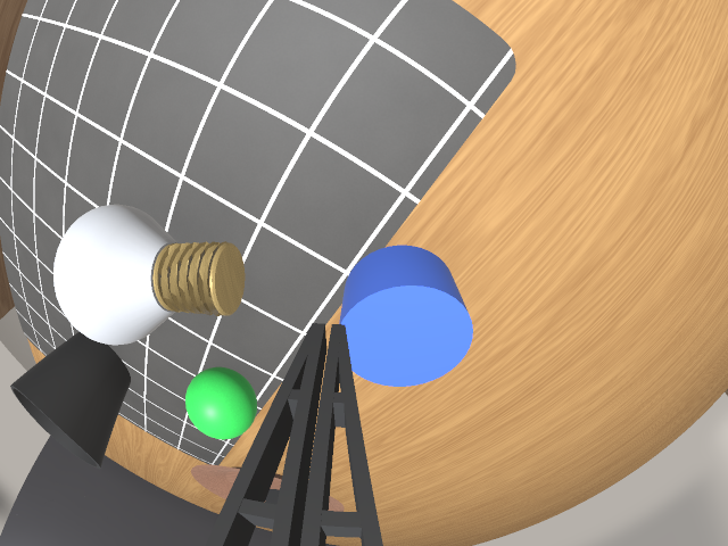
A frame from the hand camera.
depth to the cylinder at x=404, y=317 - 3.9 inches
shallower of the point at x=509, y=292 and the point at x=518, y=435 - the point at x=509, y=292
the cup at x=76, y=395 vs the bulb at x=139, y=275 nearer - the bulb
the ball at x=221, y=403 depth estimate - 5.1 inches
